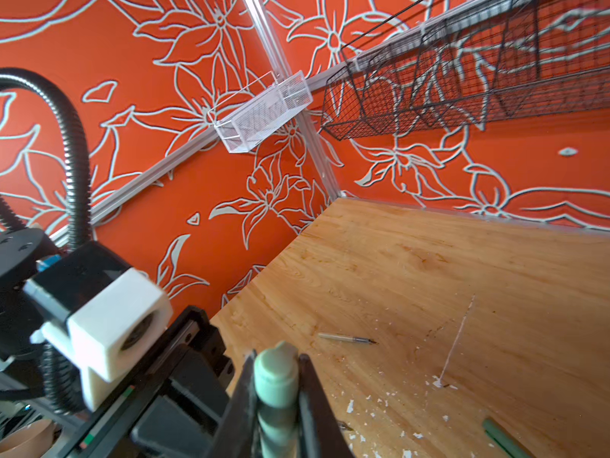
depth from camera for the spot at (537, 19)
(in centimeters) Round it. approx. 38 centimeters
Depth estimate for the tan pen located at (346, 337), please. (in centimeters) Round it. approx. 54 centimeters
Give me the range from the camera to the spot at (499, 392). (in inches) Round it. approx. 15 inches
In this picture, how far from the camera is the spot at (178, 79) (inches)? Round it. approx. 25 inches
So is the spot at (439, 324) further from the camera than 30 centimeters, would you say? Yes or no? yes
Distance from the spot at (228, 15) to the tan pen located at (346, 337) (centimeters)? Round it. approx. 84 centimeters
